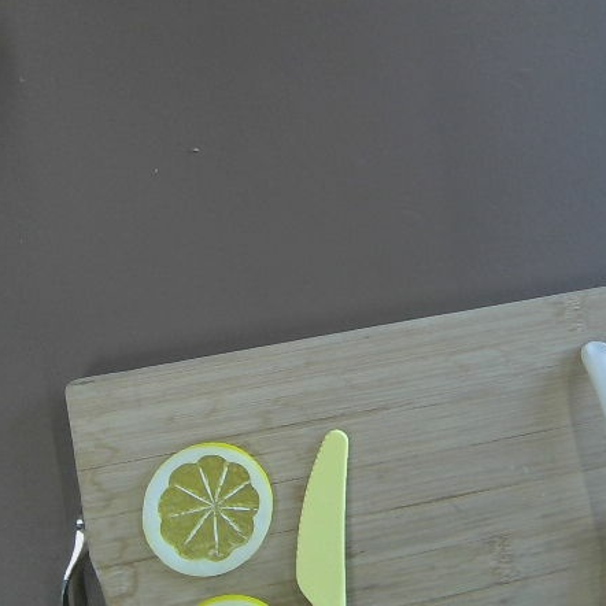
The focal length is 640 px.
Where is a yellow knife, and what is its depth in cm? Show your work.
Position in the image: (321, 572)
Edges: (301, 517), (345, 518)
Apparent span = √((345 − 301)² + (518 − 517)²) = 44 px
True span ≈ 2.0 cm
Distance from the camera = focal length × true span ÷ apparent span = 640 × 2.0 ÷ 44 = 29.1 cm
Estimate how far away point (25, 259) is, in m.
0.310
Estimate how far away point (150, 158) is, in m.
0.321
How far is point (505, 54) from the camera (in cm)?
34.7
